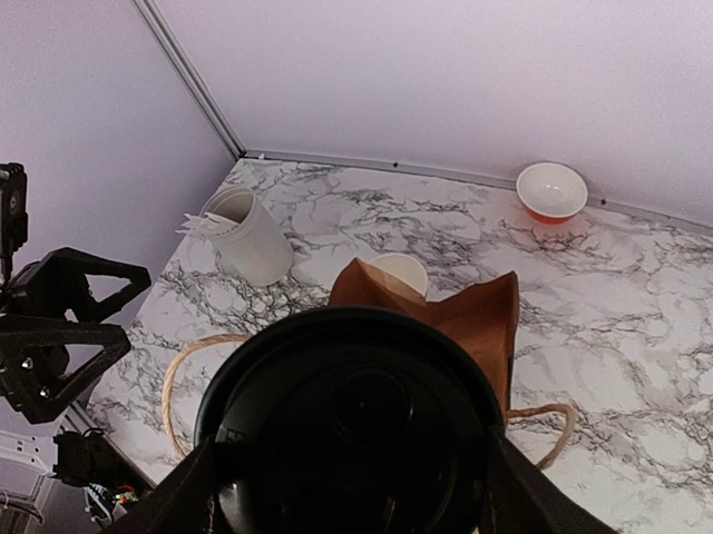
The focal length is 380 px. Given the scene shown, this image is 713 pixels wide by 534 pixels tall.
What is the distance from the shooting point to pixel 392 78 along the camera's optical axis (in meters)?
0.588

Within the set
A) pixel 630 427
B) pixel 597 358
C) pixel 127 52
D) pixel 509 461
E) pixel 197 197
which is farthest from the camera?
pixel 197 197

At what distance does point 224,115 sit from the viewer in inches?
33.97

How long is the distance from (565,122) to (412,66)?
257 mm

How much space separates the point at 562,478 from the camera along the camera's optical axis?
37.4cm

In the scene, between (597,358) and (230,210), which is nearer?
(597,358)

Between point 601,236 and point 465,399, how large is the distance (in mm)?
590

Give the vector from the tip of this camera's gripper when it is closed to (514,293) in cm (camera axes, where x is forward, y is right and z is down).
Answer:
(12.8, 10.2, -3.4)

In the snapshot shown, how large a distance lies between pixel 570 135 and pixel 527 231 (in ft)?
0.573

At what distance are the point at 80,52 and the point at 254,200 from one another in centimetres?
47.9

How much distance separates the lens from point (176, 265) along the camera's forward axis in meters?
0.778

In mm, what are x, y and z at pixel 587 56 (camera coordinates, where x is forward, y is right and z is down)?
(393, 322, -278)

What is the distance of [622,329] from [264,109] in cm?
79.8

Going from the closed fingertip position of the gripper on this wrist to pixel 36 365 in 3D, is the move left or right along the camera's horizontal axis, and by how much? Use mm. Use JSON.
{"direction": "left", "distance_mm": 178}

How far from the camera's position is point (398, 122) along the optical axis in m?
0.670

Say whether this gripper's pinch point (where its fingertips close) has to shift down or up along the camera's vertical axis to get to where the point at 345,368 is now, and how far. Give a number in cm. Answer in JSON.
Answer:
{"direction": "up", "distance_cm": 2.7}

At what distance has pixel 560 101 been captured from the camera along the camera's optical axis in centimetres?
47.5

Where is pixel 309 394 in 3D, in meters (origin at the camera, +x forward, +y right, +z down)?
(0.087, -0.009, 0.031)

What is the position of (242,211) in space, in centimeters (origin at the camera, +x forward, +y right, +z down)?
(62.4, -17.5, -8.7)

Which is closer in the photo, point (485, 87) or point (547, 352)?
point (547, 352)

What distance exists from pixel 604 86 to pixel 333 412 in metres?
0.565

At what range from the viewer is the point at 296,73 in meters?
0.664

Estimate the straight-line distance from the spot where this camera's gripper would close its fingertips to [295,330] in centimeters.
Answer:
3.8

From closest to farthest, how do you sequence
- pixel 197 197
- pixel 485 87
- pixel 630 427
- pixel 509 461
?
1. pixel 509 461
2. pixel 630 427
3. pixel 485 87
4. pixel 197 197

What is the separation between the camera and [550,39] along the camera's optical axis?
40.3 centimetres

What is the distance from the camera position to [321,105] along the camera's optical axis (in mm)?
713

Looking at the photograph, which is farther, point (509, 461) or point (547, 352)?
point (547, 352)
